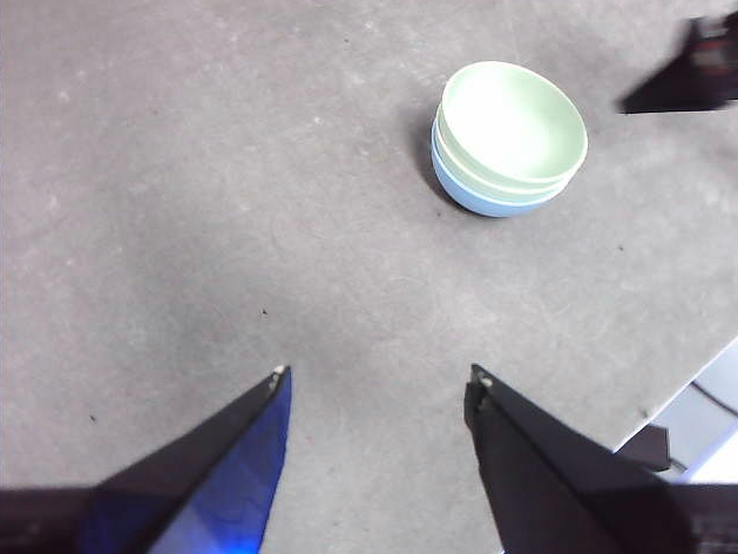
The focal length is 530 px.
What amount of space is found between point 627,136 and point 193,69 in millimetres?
483

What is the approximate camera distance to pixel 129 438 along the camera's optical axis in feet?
1.30

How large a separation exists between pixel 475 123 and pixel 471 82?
0.04 metres

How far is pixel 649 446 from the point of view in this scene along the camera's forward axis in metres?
1.20

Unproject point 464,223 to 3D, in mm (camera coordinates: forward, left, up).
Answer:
(519, -93, 52)

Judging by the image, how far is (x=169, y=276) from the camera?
0.46m

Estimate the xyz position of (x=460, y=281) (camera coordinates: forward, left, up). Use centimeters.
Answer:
(49.0, -8.5, -0.4)

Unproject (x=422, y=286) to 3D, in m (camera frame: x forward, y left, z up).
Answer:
(0.482, -0.049, -0.009)

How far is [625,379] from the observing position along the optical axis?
464mm

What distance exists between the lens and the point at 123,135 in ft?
1.70

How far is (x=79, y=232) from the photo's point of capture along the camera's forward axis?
0.47 meters

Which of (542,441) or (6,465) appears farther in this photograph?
(6,465)

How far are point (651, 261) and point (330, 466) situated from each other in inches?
14.57

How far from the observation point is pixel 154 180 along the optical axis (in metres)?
0.50

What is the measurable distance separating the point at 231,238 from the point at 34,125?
0.735 feet

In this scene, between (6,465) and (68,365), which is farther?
(68,365)

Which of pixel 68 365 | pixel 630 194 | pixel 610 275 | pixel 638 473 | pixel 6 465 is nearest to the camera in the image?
pixel 638 473

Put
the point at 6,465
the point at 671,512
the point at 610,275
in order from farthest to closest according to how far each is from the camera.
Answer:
the point at 610,275 → the point at 6,465 → the point at 671,512

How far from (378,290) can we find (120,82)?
1.123 feet

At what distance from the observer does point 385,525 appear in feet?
1.28

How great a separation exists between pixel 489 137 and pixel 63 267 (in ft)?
1.39

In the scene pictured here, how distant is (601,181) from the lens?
0.57m

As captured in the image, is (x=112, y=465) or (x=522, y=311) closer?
(x=112, y=465)
